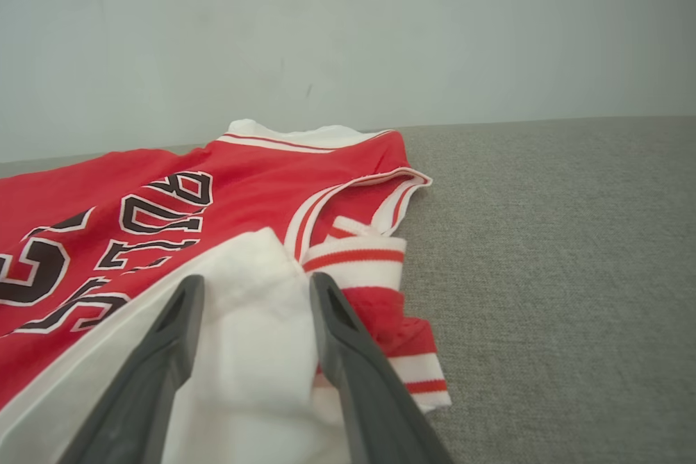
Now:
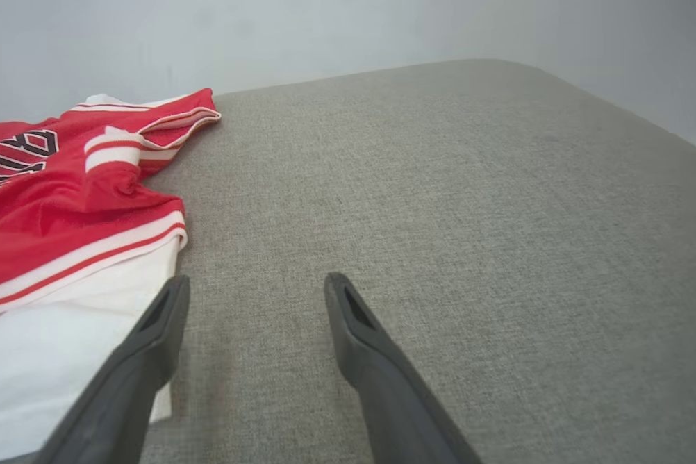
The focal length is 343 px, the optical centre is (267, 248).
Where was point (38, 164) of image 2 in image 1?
[194, 220]
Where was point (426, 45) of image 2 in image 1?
[636, 87]
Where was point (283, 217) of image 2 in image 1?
[601, 402]
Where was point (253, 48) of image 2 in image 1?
[412, 74]
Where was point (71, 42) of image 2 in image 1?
[209, 53]
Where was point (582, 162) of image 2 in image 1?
out of view
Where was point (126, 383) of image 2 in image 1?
on the gripper
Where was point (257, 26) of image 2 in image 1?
[424, 48]
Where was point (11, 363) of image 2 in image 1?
out of view
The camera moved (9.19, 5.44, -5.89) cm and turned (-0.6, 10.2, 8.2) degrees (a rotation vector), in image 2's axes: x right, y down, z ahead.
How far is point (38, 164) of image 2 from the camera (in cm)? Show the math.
Match in image 1: (194, 220)
Lens distortion: small
Without the rotation = (194, 220) rotated by (0.6, -10.2, -8.2) degrees = (123, 231)
Shift in x = 123 - 38 = 85 px
Pixels from centre = 123 - 267 = -144 px
Depth = (focal length · move right - pixels from centre · move ahead) / shift = (343 · 9.19 - (-144) · (-5.89)) / 85 = (3152.17 - 848.16) / 85 = 2304.01 / 85 = 27.1 cm
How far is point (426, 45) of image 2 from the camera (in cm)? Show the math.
Match in image 1: (636, 87)
Lens distortion: too large to triangulate
Depth ≈ 50.2 cm
